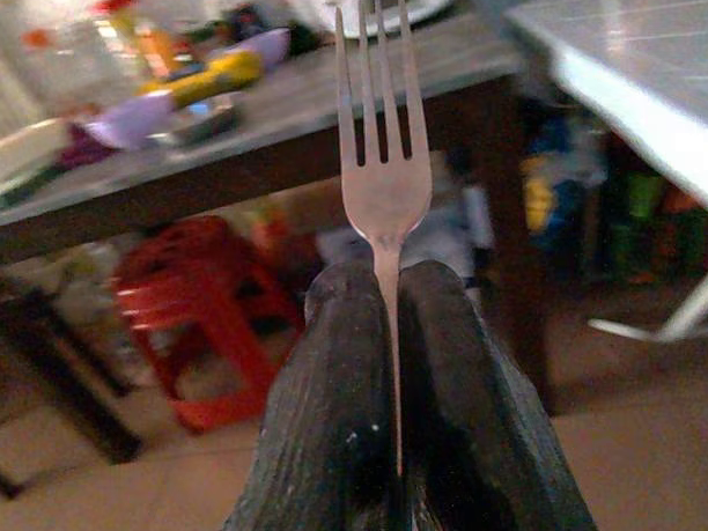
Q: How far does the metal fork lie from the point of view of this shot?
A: about 117 mm
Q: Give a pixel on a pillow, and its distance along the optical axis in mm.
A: not in this picture
